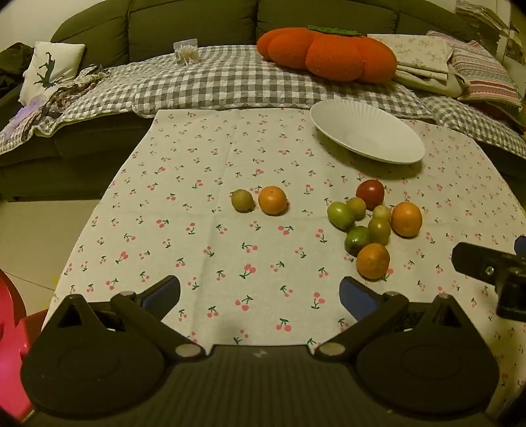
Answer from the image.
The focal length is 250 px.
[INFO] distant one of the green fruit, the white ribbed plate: the white ribbed plate
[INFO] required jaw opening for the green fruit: 2.6 cm
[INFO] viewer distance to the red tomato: 28.9 cm
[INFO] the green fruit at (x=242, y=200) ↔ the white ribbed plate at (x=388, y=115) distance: 36.7 cm
